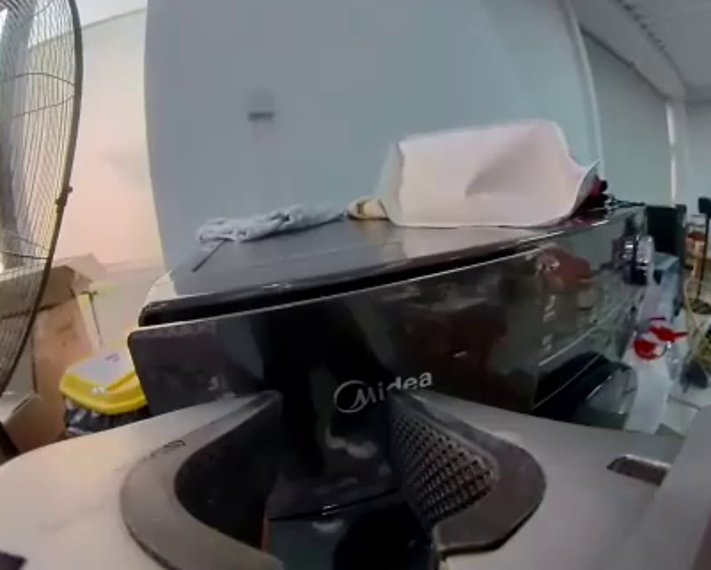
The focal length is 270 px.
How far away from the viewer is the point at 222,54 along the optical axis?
0.625 meters

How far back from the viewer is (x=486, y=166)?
0.194 metres

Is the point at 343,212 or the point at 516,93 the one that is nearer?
the point at 343,212

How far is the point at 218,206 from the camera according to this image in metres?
0.761

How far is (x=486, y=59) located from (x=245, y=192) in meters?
1.227

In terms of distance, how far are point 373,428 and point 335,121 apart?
93.8 centimetres

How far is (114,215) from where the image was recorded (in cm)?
90.0

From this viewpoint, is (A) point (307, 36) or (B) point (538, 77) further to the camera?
(B) point (538, 77)

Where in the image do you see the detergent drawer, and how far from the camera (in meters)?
(220, 340), 0.093 meters

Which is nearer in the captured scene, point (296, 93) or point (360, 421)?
point (360, 421)

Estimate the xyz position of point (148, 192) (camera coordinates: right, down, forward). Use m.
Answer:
(-0.902, -0.395, 0.929)

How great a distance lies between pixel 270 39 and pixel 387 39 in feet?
1.451

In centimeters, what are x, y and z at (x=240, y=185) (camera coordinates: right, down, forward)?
(-36.4, -31.6, 76.8)

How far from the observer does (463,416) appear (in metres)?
0.071

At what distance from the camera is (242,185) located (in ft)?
2.525

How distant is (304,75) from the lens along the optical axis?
73.6 cm

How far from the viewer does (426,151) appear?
0.758 ft

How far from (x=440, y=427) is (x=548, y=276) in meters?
0.146
